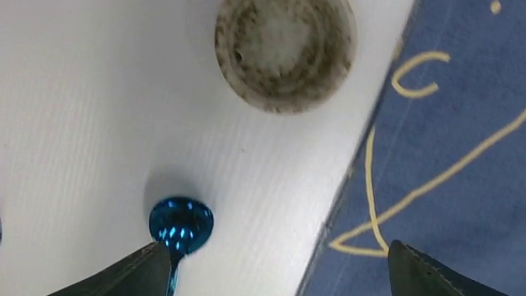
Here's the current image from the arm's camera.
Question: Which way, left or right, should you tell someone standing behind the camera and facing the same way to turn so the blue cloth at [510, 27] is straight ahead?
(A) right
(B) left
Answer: (A)

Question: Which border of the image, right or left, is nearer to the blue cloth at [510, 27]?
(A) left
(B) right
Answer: (B)

